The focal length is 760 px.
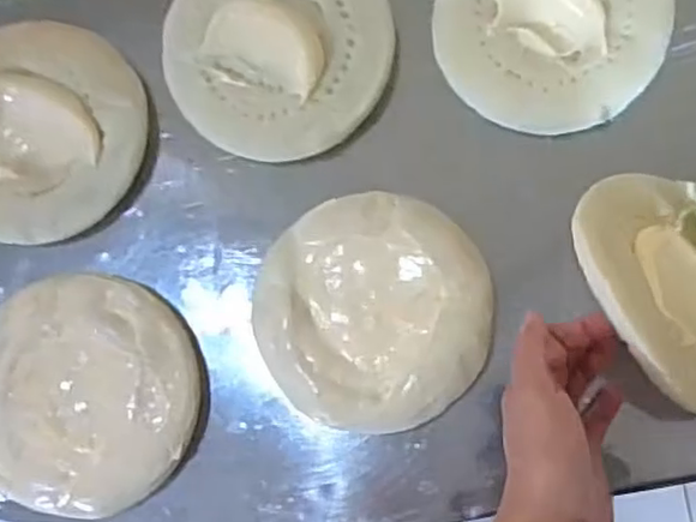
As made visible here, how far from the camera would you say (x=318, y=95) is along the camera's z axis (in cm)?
50.5

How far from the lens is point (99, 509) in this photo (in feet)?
1.650

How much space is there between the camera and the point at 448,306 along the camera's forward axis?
1.529 feet

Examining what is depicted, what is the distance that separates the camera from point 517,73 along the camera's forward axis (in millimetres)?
478

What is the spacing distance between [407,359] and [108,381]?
7.55 inches

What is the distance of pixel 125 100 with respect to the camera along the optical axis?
1.759 feet

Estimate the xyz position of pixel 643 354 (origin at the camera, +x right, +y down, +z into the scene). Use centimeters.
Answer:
(14.7, 4.6, 36.2)

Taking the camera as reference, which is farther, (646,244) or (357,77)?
(357,77)

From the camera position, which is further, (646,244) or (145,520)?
(145,520)

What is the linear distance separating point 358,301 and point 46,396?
0.208 metres

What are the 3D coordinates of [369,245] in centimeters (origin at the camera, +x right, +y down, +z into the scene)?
(1.4, -0.9, 47.9)

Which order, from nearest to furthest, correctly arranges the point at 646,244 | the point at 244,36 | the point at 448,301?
the point at 646,244 → the point at 448,301 → the point at 244,36

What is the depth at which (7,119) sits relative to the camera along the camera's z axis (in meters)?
0.532

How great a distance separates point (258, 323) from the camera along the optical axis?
494mm

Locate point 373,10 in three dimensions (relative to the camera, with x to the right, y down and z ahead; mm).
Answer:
(19, -161, 510)

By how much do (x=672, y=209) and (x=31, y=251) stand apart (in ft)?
1.342

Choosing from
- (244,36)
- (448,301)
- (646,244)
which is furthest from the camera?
(244,36)

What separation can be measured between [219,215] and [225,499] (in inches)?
7.32

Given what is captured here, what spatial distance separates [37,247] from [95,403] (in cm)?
11.1

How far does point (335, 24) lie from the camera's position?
0.508 m

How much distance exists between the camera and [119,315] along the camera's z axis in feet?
1.665

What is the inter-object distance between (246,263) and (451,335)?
0.486 ft

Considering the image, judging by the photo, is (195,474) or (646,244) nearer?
(646,244)
